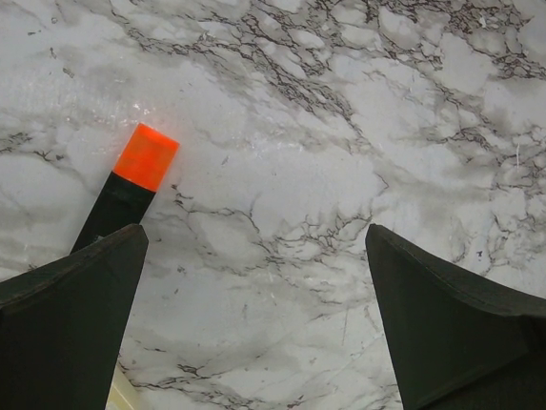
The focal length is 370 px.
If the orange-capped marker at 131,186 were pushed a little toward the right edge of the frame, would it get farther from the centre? No.
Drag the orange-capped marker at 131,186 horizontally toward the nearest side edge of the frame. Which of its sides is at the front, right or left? Left.
